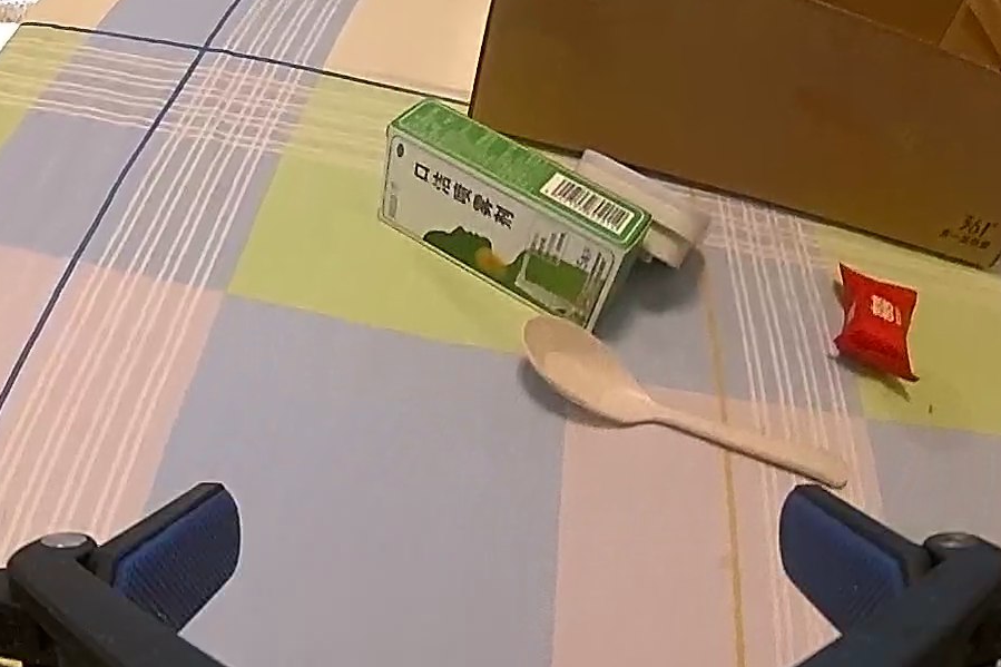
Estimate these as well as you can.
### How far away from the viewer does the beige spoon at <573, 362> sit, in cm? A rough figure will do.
34 centimetres

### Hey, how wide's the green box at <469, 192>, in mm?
60 millimetres

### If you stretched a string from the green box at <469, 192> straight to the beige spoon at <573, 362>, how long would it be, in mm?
83 millimetres

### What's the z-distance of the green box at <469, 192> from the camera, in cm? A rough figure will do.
35 centimetres

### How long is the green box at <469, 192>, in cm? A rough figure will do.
12 centimetres

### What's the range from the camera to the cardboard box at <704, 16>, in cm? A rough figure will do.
37 centimetres

